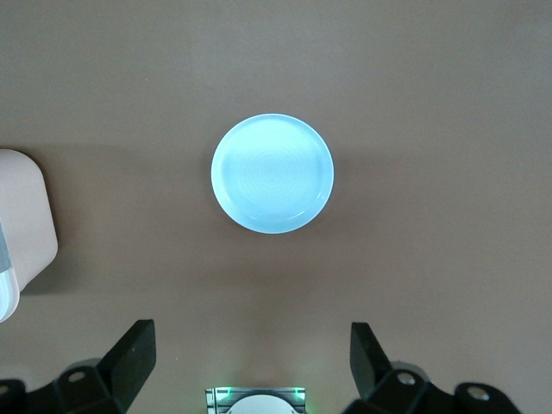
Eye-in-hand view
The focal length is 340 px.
The estimated width of the light blue plate is 7 inches.
The range from the camera to the light blue plate is 20 inches.
The distance from the camera to the handle is 17 inches.
